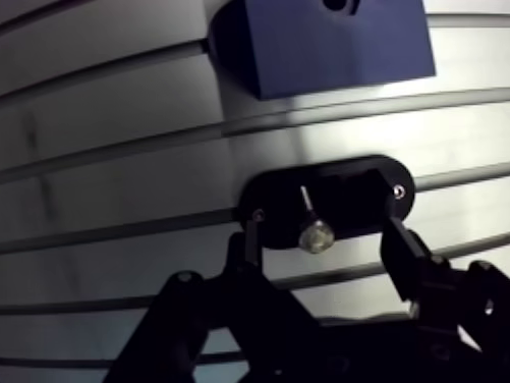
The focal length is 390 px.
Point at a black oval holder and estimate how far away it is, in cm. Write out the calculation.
Location: (349, 185)
Opposite edges: (236, 217), (415, 187)
Apparent size = √((415 − 236)² + (217 − 187)²) = 181 px
Real size ≈ 10.7 cm
Depth = focal length × real size ÷ apparent size = 390 × 10.7 ÷ 181 = 23.1 cm
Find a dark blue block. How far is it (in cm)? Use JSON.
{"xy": [296, 47], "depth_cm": 14.3}
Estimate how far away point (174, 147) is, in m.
0.22
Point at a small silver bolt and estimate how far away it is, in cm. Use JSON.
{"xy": [399, 189], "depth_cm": 21.7}
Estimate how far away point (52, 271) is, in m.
0.24
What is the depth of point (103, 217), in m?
0.23
